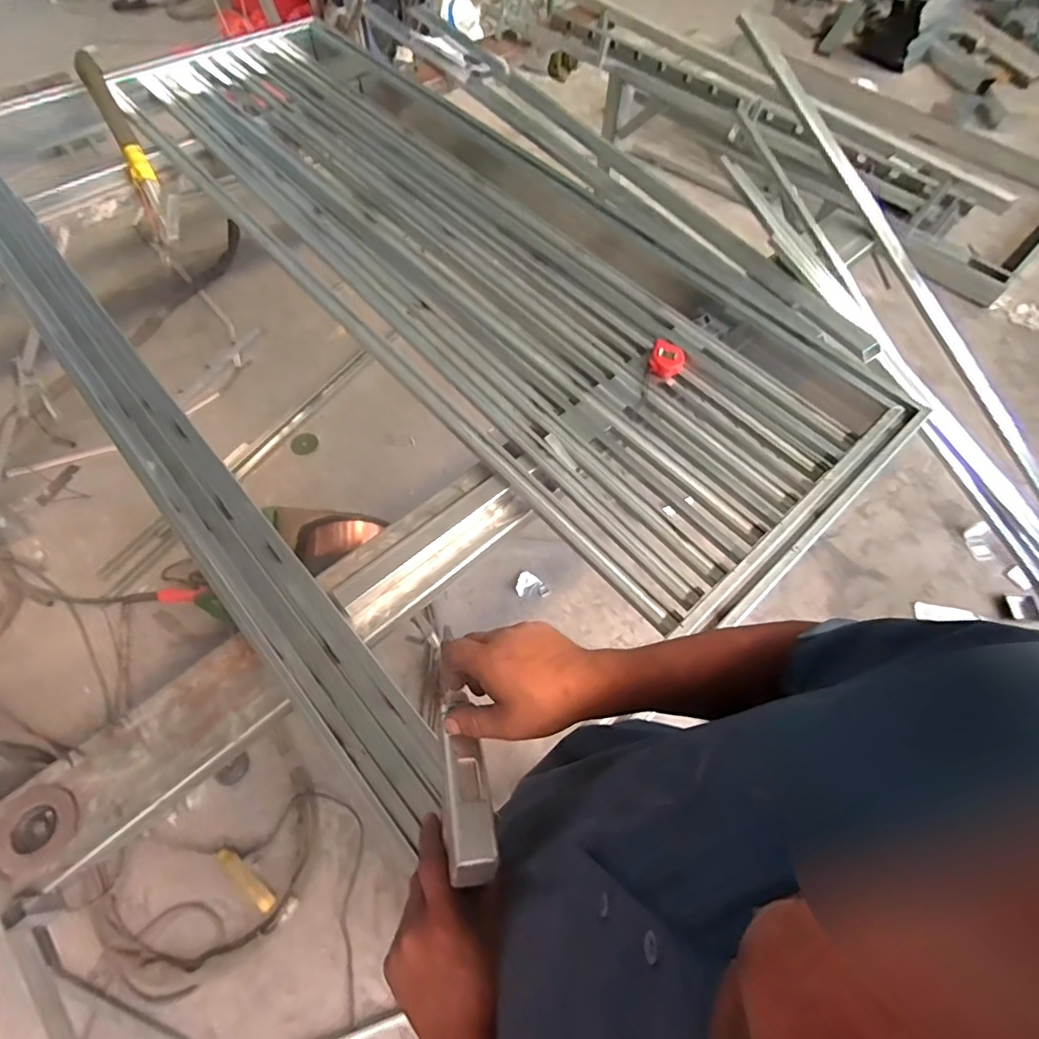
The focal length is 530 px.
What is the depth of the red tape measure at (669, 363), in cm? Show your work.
Opposite edges: (673, 343), (658, 381)
True size ≈ 8.1 cm
Size in pixels = √((673 - 658)² + (381 - 343)²) = 41 px
Depth = focal length · true size / size in pixels = 530 · 8.1 / 41 = 104.7 cm
